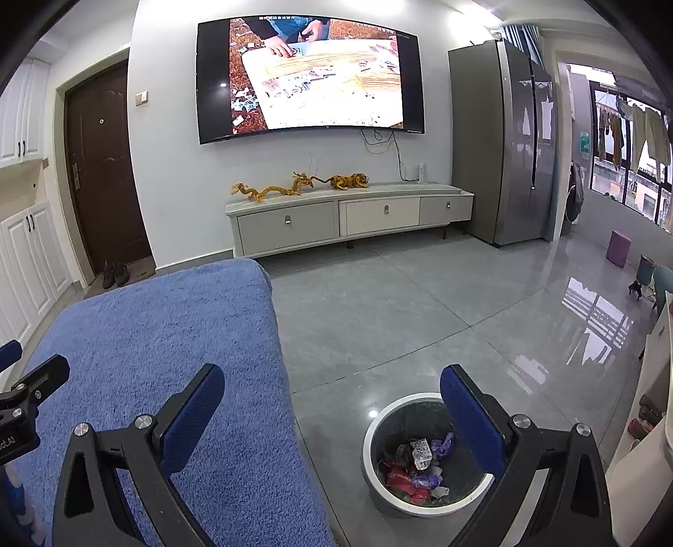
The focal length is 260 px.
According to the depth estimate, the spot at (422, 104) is 4.8 feet from the camera.
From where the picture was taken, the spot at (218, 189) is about 4.6 feet away.
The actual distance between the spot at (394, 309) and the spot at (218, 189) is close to 4.1 feet.
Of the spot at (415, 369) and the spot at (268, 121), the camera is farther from the spot at (268, 121).
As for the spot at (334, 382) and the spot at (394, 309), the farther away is the spot at (394, 309).
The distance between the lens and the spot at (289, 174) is 5.0 feet.
